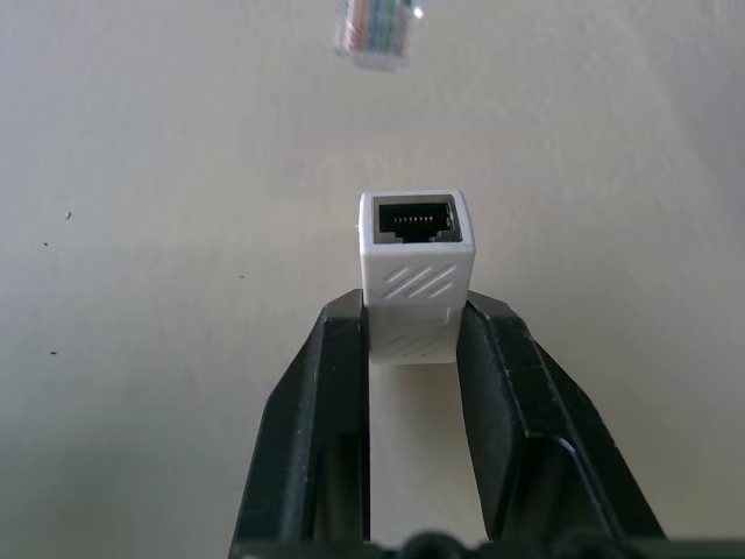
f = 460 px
How wide is the coupler located at [414, 250] where the fingers would close on it? Tell me briefly.
Answer: Around 2.0 centimeters across.
The coupler located at [414, 250]: how long? Tell me briefly.
Answer: It comes to about 3.6 centimeters.
